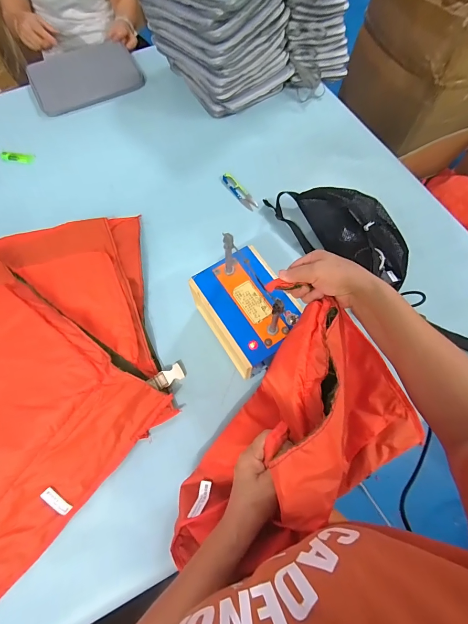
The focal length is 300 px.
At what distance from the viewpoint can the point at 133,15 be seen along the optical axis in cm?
98.4

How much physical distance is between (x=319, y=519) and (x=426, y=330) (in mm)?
217

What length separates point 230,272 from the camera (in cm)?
48.2

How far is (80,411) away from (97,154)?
2.063 feet

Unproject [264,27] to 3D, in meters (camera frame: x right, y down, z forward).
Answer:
(0.065, -0.616, 0.648)

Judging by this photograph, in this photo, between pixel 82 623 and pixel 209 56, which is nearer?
pixel 82 623

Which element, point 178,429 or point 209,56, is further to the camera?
point 209,56

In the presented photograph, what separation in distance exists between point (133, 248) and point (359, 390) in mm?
508

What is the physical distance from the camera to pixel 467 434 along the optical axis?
29.3 centimetres

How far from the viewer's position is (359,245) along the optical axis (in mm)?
572

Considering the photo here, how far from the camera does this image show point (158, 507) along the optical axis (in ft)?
1.578

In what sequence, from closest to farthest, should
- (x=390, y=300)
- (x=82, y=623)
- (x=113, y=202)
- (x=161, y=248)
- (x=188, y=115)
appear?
(x=390, y=300), (x=82, y=623), (x=161, y=248), (x=113, y=202), (x=188, y=115)

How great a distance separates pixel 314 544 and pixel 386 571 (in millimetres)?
61

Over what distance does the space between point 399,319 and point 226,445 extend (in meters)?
0.289

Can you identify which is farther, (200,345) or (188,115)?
(188,115)

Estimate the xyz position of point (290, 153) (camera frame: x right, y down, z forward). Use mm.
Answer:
(137, -387, 731)

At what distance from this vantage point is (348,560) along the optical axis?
0.218m

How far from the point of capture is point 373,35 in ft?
4.056

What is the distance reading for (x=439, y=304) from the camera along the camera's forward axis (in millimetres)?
652

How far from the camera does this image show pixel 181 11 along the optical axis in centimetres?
62.4

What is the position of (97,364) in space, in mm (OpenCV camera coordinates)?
(-220, 85, 484)

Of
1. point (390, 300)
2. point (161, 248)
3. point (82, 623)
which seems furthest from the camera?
point (161, 248)

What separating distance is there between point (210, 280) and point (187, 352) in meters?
0.158
